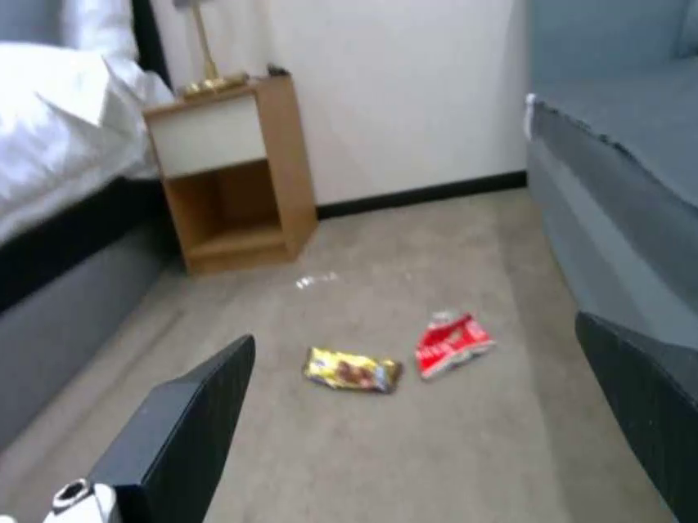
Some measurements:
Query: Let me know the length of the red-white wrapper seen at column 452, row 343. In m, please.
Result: 0.151m
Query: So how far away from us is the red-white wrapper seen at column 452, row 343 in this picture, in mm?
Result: 807mm
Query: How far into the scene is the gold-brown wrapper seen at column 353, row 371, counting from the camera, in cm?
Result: 81.6cm
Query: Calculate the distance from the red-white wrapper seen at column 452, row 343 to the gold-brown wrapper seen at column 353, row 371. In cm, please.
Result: 20.4cm
